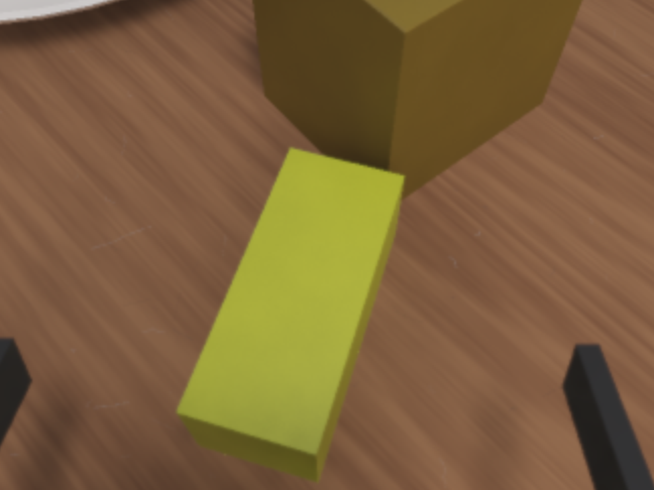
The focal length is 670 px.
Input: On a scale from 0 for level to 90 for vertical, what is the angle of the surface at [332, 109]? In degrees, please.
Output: 90 degrees
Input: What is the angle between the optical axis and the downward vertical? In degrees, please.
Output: 31 degrees
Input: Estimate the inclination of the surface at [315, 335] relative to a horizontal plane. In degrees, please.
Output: 0 degrees
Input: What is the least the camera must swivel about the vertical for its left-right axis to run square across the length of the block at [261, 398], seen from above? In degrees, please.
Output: 18 degrees
